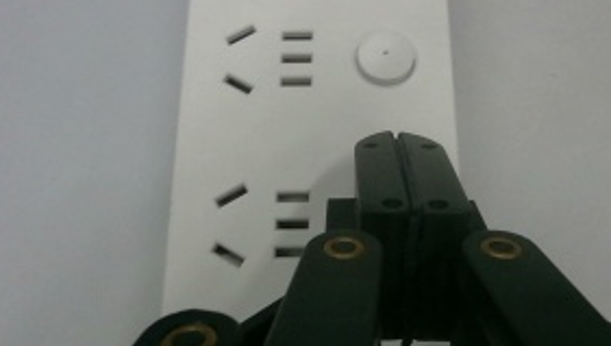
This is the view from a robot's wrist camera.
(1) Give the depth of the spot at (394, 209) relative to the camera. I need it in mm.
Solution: 79 mm
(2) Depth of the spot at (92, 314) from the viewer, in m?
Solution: 0.139 m
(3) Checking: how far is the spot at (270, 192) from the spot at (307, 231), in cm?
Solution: 1.3 cm
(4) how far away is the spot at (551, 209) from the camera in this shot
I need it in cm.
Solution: 13.2 cm
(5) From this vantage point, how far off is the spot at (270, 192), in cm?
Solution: 11.2 cm
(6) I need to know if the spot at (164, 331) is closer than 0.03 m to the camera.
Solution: No
